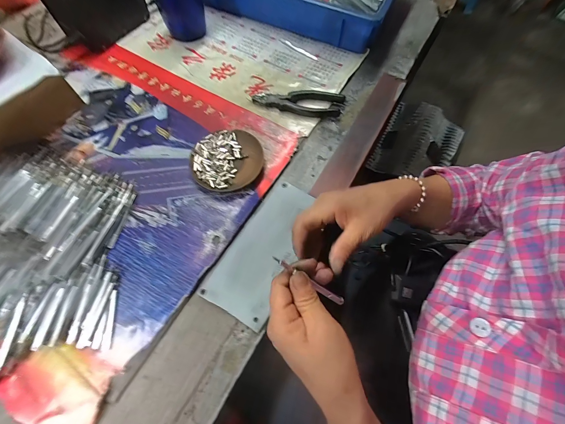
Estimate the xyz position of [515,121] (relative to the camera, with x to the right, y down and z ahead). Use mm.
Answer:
(1327, -516, 1428)

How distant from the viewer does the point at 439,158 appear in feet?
3.610

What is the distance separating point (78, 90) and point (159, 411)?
536 mm

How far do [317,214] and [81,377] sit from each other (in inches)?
12.86

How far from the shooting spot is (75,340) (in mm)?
299

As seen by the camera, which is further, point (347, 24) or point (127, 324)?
point (347, 24)

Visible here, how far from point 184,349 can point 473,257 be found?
0.340 metres

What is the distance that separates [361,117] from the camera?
46.1 cm

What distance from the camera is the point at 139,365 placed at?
0.295 metres

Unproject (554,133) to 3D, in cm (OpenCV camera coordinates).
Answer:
(163.8, -47.2, 150.9)

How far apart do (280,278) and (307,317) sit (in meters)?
0.042

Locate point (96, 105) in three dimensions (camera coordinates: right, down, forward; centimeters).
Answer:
(-33.4, -19.1, 45.1)

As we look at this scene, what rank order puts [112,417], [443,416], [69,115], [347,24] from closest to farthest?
[443,416] → [112,417] → [69,115] → [347,24]

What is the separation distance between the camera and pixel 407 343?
26.9cm

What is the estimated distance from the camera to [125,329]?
311 mm

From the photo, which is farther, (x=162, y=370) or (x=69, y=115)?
(x=69, y=115)

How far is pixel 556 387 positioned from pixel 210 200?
388 mm

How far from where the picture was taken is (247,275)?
0.329 m

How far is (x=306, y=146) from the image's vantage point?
42.9 centimetres

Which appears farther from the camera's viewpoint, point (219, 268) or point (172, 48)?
point (172, 48)

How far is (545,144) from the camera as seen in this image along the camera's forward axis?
1.543 meters

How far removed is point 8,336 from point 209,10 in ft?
2.200

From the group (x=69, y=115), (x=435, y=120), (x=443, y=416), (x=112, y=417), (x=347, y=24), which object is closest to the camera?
(x=443, y=416)
